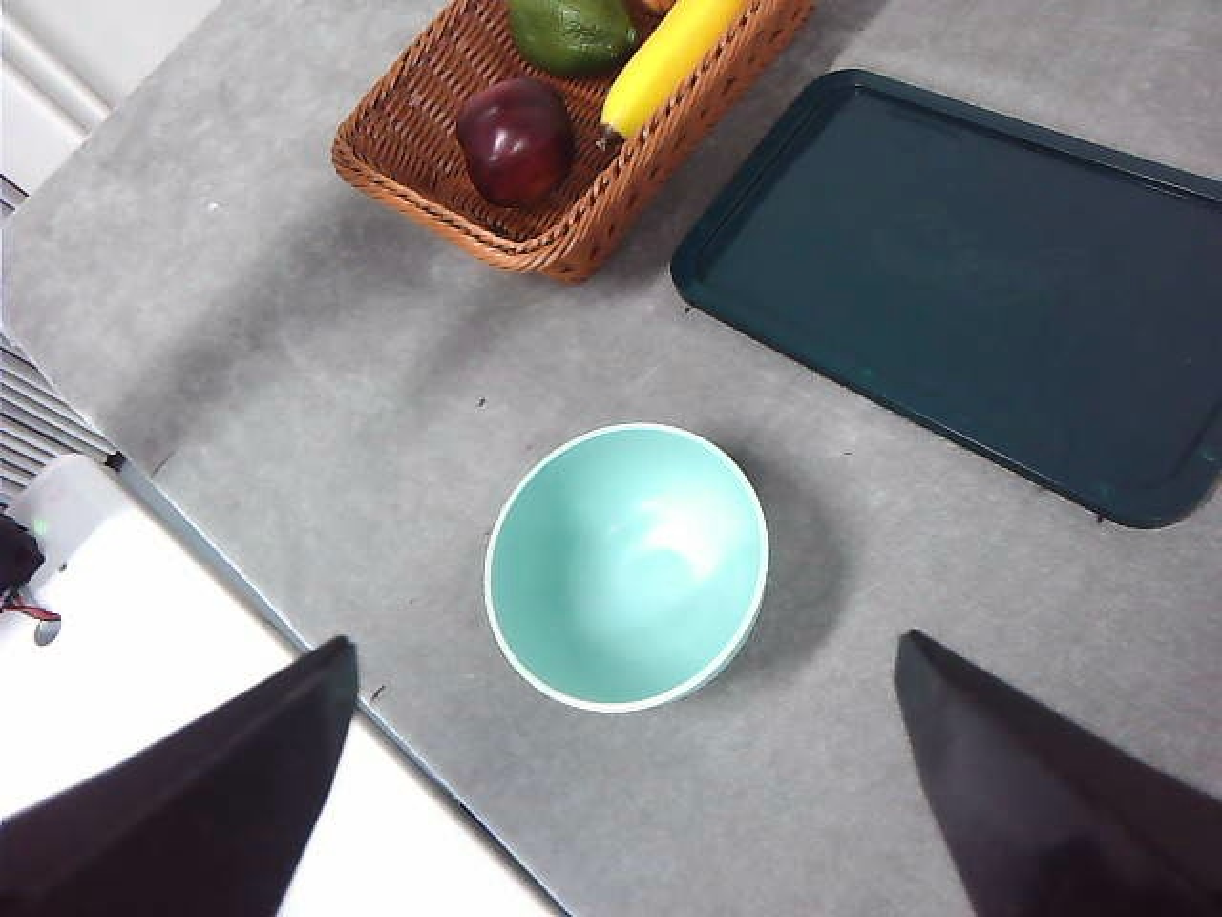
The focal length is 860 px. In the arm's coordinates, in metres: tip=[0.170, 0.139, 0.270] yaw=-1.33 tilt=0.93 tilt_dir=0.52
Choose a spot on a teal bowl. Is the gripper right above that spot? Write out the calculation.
Teal bowl: at (629, 566)
Going straight down, the gripper lands at: (846, 838)
Error right in the picture: about -0.085 m
Error up in the picture: about 0.117 m
Picture right, in the arm's axes = (cos(yaw), sin(yaw)) = (cos(-1.33), sin(-1.33)) = (0.238, -0.971)
Picture up, in the arm's axes = (-sin(yaw), cos(yaw)) = (0.971, 0.238)
Move = error right * picture right + error up * picture up = -0.085 * (0.238, -0.971) + 0.117 * (0.971, 0.238) = (0.093, 0.110) m
Target = tip + move = (0.170, 0.139) + (0.093, 0.110) = (0.263, 0.249) m
Distance to move = sqrt(0.093^2 + 0.110^2) = 0.144 m
Lined up (within 0.02 m)? 0.144 >= 0.02, so no
